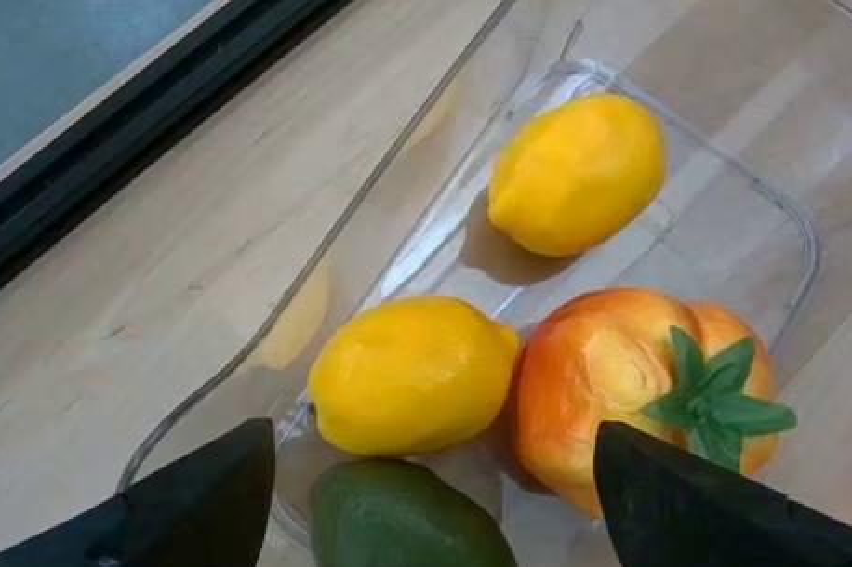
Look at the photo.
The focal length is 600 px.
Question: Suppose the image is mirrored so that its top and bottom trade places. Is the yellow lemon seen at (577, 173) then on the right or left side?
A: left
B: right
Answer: B: right

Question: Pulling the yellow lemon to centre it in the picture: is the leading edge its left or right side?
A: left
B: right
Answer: A: left

